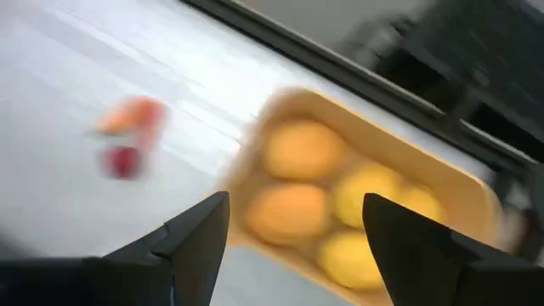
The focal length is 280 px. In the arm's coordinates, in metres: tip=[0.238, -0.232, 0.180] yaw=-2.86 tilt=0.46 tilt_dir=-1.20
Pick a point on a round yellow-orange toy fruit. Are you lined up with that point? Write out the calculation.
Round yellow-orange toy fruit: pixel (287, 218)
Where the gripper would land: (292, 190)
Offset right in the image ≈ -0.005 m
Offset up in the image ≈ -0.024 m
Image right, in the arm's axes = (cos(yaw), sin(yaw)) = (cos(-2.86), sin(-2.86)) = (-0.961, -0.278)
Image up, in the arm's axes = (-sin(yaw), cos(yaw)) = (0.278, -0.961)
Move = offset right · image right + offset up · image up = -0.005 · (-0.961, -0.278) + (-0.024) · (0.278, -0.961) = (-0.002, 0.024) m
New position = tip + move = (0.238, -0.232) + (-0.002, 0.024) = (0.236, -0.208) m
Distance to move = √((-0.002)² + 0.024²) = 0.024 m
Lined up (within 0.02 m)? 0.024 ≥ 0.02, so no
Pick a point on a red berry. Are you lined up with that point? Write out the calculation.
Red berry: pixel (121, 155)
Where the gripper would land: (292, 190)
Offset right in the image ≈ -0.169 m
Offset up in the image ≈ 0.033 m
Image right, in the arm's axes = (cos(yaw), sin(yaw)) = (cos(-2.86), sin(-2.86)) = (-0.961, -0.278)
Image up, in the arm's axes = (-sin(yaw), cos(yaw)) = (0.278, -0.961)
Move = offset right · image right + offset up · image up = -0.169 · (-0.961, -0.278) + 0.033 · (0.278, -0.961) = (0.172, 0.015) m
New position = tip + move = (0.238, -0.232) + (0.172, 0.015) = (0.410, -0.217) m
Distance to move = √(0.172² + 0.015²) = 0.173 m
Lined up (within 0.02 m)? 0.173 ≥ 0.02, so no
